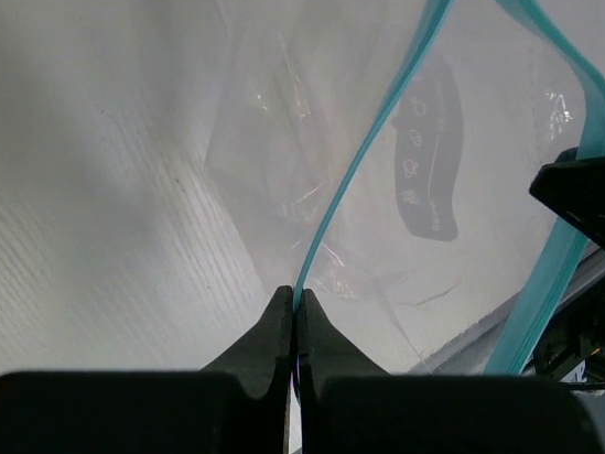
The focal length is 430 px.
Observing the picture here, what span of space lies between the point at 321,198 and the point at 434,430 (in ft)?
0.82

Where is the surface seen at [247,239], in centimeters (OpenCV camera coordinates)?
(-3.3, 0.8, 26.1)

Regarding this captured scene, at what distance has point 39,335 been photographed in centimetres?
21.9

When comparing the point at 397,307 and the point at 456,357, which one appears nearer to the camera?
the point at 397,307

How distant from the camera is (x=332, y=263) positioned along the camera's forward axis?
0.955 ft

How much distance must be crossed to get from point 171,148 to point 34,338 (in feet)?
0.40

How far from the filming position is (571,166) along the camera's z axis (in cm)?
14.4

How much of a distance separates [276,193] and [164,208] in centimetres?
6.6

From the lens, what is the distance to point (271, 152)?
0.843 feet

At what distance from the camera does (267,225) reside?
264 millimetres

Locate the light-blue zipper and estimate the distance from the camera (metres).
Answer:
[404,75], 0.286 metres

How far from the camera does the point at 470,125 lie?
1.055ft

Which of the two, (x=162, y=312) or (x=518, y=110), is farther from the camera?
(x=518, y=110)

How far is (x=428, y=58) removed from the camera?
29.4 centimetres

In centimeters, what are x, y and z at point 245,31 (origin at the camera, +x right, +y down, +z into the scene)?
(-3.1, -10.6, 23.7)

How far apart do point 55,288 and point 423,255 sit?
24.4 centimetres

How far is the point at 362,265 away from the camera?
0.30 metres

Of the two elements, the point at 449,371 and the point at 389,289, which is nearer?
the point at 389,289
